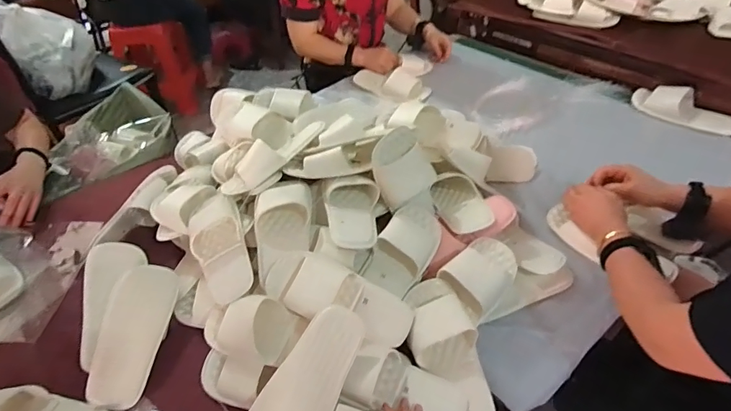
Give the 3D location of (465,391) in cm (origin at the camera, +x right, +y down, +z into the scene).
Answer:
(14.3, 26.7, 61.1)

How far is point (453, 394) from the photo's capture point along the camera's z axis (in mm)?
610

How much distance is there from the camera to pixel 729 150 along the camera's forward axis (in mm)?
953

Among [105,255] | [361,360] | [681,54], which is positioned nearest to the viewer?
[361,360]

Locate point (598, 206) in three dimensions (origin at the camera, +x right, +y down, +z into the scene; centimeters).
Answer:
(39.6, 0.4, 75.7)

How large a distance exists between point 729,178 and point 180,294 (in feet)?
3.68

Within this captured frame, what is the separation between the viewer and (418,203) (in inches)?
33.03

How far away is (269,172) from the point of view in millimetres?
799

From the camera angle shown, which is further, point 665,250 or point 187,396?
point 665,250

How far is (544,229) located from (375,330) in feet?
1.34

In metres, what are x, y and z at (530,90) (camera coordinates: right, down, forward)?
(0.439, -0.305, 1.202)

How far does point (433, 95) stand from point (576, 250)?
58.6cm

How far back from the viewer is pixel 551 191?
36.83 inches

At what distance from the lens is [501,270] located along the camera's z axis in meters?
0.70

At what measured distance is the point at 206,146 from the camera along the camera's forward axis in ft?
3.18

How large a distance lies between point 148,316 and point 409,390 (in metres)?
0.42

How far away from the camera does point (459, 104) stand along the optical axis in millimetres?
1151

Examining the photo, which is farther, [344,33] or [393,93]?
[344,33]

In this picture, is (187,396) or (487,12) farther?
(487,12)

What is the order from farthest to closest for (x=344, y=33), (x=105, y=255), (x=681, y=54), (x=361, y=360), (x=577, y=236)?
(x=344, y=33)
(x=681, y=54)
(x=577, y=236)
(x=105, y=255)
(x=361, y=360)

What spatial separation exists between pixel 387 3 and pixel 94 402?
1.31 metres

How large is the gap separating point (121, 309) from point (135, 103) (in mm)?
881

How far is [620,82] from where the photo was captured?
1.19 metres
